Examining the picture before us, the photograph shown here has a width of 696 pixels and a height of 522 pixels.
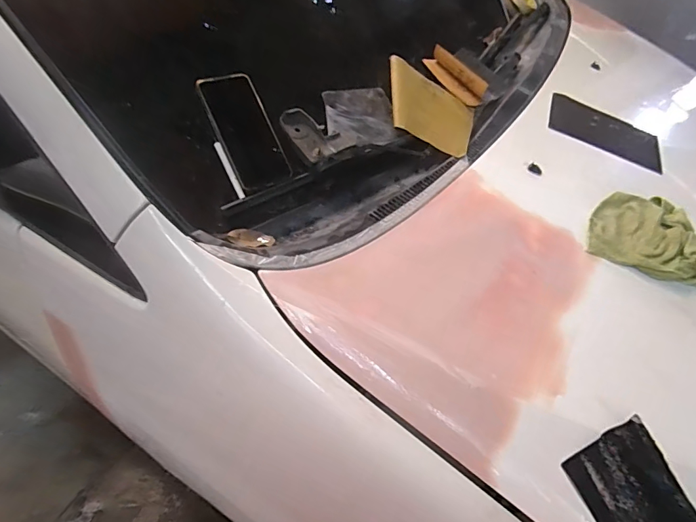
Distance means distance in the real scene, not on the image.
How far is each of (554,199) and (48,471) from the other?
1723mm

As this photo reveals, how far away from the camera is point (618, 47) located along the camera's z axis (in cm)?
141.9

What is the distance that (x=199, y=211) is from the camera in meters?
0.56

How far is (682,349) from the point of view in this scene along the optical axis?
0.57 meters

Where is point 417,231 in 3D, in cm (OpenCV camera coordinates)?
(9.8, -4.2, 61.1)

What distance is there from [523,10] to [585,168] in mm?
734

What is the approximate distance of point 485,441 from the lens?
48.1 cm

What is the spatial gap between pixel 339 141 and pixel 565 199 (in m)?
0.38

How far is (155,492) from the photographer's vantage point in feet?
4.54

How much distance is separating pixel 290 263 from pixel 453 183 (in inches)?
11.99

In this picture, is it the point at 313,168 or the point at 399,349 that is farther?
the point at 313,168

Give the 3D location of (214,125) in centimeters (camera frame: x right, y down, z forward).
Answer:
(-18.2, -18.5, 59.4)

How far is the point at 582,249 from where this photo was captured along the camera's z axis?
65.4cm

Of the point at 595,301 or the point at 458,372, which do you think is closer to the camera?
the point at 458,372

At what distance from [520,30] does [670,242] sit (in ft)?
2.56

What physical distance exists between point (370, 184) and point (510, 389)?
1.180 ft

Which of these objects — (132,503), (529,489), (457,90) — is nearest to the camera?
(529,489)

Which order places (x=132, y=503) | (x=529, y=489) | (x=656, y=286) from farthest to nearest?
1. (x=132, y=503)
2. (x=656, y=286)
3. (x=529, y=489)

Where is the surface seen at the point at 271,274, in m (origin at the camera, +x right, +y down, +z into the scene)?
(-0.092, 0.016, 0.525)

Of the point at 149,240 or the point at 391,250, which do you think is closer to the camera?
the point at 391,250

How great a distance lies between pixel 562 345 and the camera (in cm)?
54.7

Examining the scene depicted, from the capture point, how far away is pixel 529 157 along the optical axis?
753 mm

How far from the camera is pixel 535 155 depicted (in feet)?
2.50
